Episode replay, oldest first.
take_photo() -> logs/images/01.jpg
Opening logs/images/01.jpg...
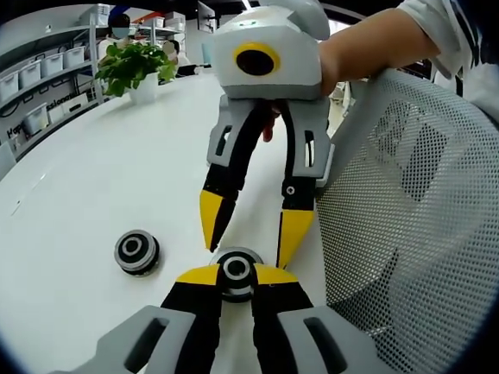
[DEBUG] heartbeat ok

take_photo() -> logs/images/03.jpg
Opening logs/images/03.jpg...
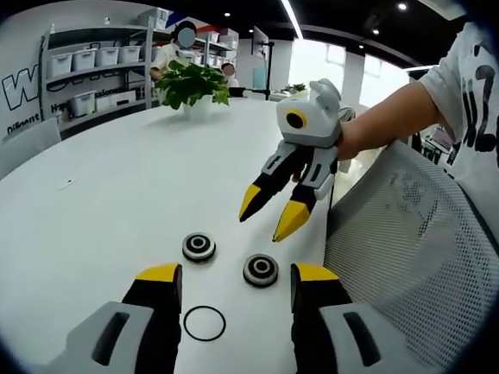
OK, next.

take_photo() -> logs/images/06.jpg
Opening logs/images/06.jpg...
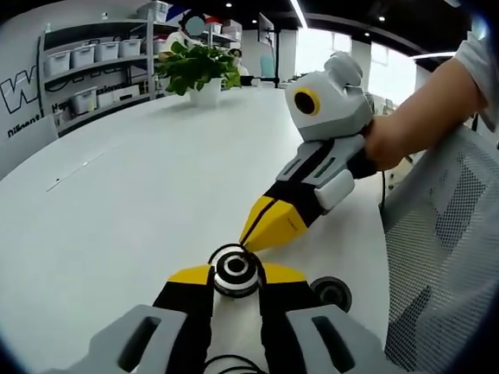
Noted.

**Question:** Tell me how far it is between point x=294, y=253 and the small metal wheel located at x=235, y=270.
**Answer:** 2.6 in.

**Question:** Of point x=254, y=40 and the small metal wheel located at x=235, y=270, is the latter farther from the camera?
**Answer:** Nope.

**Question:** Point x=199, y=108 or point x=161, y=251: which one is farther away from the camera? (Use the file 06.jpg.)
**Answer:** Point x=199, y=108.

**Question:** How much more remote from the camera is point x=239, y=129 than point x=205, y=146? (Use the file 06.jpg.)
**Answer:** 4.0 in.

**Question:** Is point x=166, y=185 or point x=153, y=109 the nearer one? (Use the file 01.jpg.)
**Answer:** Point x=166, y=185.

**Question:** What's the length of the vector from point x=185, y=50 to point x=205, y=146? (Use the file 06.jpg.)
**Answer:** 22.7 in.

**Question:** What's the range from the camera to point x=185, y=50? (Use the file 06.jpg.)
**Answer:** 23.1 in.

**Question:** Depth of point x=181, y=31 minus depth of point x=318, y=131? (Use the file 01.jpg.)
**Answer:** 105.8 in.

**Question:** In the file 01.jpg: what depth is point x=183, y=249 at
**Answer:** 6.0 in.

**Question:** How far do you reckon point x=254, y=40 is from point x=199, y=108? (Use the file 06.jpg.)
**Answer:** 199.5 in.

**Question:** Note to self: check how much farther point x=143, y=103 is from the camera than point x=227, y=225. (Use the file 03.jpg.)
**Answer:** 81.5 in.

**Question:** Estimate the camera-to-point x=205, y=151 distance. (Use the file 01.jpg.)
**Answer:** 11.4 in.

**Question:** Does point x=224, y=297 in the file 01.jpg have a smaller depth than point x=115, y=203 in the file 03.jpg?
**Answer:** Yep.

